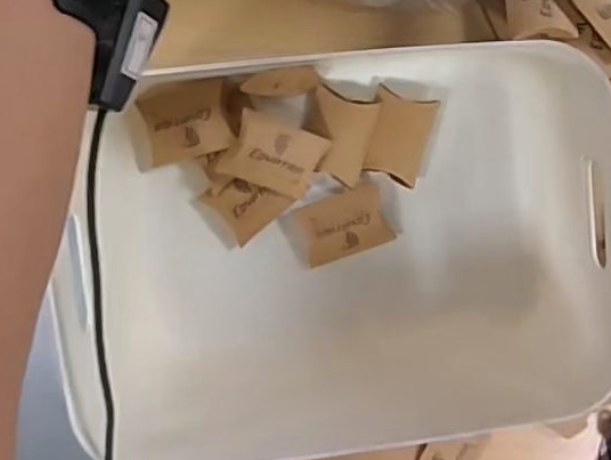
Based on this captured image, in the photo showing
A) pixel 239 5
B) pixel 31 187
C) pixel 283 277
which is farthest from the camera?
pixel 283 277

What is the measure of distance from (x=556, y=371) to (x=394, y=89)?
258 mm

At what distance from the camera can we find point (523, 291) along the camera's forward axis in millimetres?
560

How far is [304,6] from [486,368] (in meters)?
0.335

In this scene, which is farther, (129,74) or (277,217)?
(277,217)

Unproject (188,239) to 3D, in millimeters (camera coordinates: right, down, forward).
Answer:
(-95, 4, 572)

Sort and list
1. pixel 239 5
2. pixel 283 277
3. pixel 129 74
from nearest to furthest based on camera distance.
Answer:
pixel 129 74 → pixel 239 5 → pixel 283 277

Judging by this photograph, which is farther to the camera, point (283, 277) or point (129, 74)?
point (283, 277)

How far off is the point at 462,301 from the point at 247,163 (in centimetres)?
21.6

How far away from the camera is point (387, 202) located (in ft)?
1.861

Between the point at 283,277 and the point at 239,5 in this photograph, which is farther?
the point at 283,277

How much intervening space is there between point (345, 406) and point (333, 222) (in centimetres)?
14.7

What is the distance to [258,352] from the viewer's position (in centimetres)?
57.1

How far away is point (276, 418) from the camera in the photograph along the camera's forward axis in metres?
0.552

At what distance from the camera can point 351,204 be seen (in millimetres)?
557

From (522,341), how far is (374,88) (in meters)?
0.244

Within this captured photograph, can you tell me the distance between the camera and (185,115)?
0.529m

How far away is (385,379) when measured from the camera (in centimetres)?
55.8

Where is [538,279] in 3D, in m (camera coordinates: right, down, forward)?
(0.204, 0.042, 0.562)

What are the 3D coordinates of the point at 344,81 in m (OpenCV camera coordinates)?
(0.035, -0.128, 0.550)

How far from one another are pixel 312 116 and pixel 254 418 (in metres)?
0.243

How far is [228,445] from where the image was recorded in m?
0.533

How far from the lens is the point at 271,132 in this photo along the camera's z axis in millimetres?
517
